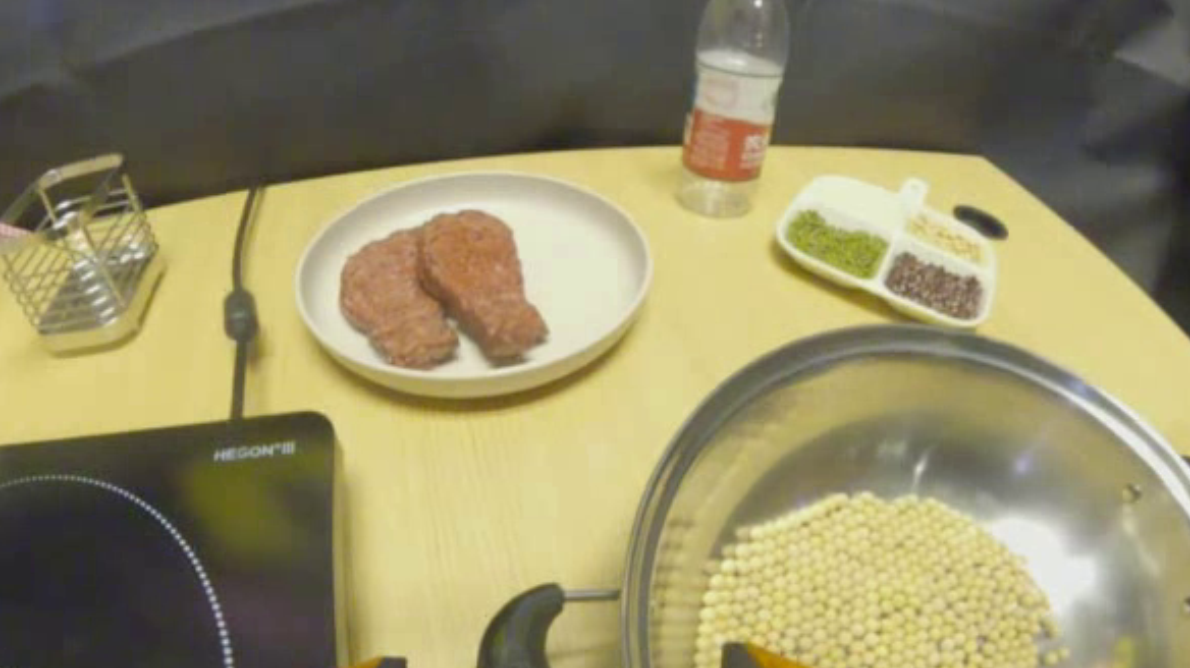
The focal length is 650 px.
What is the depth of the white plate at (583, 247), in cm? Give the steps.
Physical size ~ 21.7 cm
Edges: (298, 299), (651, 270)
Apparent size = sqrt((651 - 298)**2 + (299 - 270)**2) = 354 px
Depth = focal length * physical size / apparent size = 650 * 21.7 / 354 = 39.8 cm
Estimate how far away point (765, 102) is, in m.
0.408
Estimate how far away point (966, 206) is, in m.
0.517
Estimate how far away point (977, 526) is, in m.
0.272
